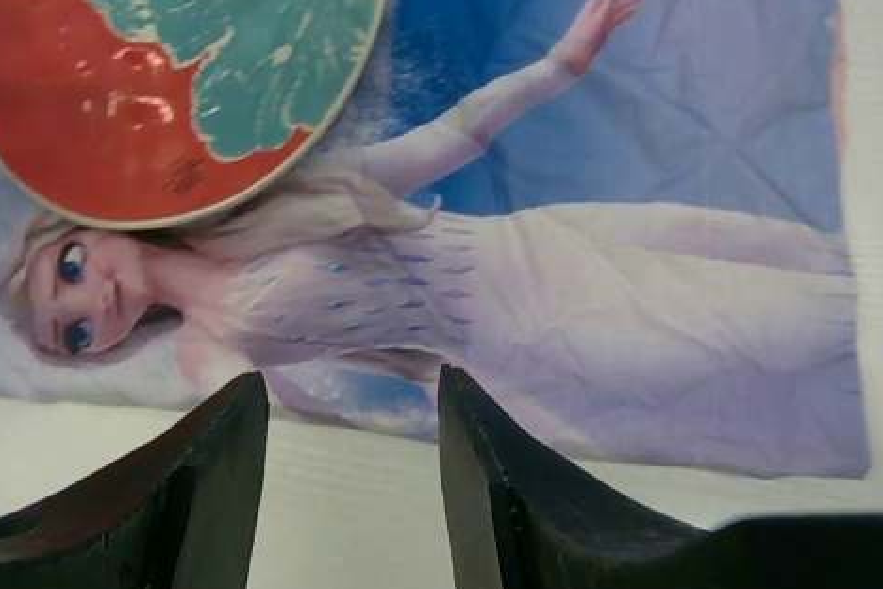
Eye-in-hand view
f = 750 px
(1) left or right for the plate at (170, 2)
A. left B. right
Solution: A
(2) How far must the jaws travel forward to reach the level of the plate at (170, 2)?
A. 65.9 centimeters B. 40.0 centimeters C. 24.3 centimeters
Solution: C
